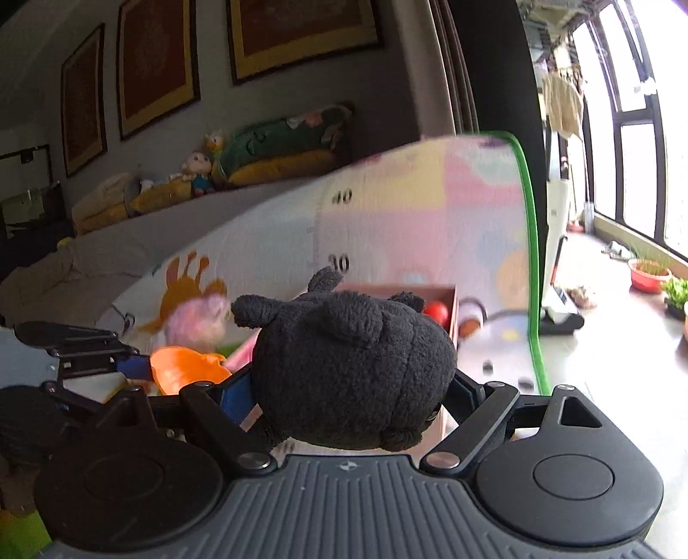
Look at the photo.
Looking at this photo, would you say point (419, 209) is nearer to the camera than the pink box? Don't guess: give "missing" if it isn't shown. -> No
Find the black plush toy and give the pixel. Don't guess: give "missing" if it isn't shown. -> (353, 366)
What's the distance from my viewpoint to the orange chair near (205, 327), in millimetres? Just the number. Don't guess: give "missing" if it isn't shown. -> missing
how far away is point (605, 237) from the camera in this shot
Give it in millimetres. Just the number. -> 2276
